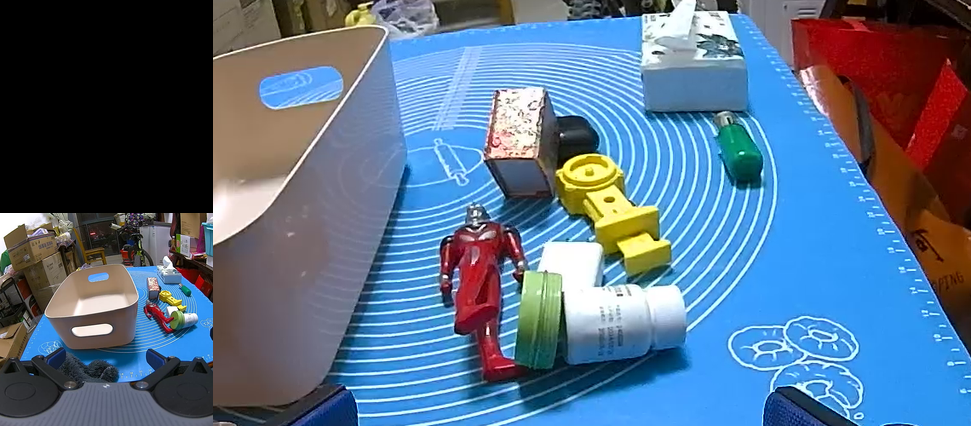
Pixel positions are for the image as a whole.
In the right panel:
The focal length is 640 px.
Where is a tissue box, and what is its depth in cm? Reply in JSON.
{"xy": [694, 64], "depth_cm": 51.4}
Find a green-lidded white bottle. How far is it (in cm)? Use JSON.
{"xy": [609, 325], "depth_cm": 30.4}
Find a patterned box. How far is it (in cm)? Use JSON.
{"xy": [522, 140], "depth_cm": 41.6}
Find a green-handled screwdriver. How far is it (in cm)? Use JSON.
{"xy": [737, 150], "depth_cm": 44.1}
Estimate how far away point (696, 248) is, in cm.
39.5
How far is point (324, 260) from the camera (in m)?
0.318
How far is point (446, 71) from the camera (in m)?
0.678
